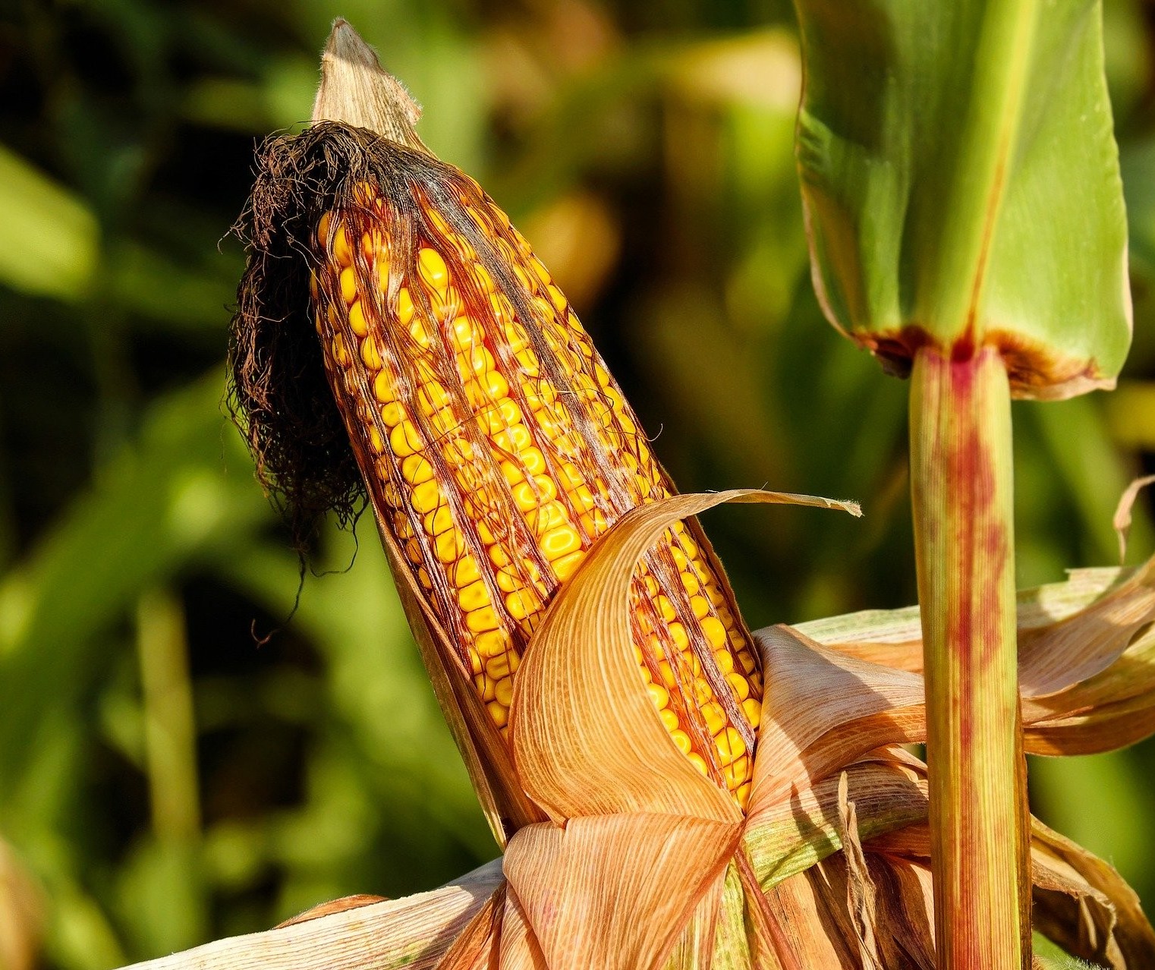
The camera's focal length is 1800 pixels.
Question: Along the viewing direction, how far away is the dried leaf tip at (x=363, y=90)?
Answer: 35.1 cm

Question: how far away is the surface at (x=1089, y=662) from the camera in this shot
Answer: 35.2 cm

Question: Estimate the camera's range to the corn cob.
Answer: 33.4 cm

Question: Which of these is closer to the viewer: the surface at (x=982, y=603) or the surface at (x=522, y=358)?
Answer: The surface at (x=982, y=603)

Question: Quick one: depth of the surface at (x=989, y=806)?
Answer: 28.6 cm

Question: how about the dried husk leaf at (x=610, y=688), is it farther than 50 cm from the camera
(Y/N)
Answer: N

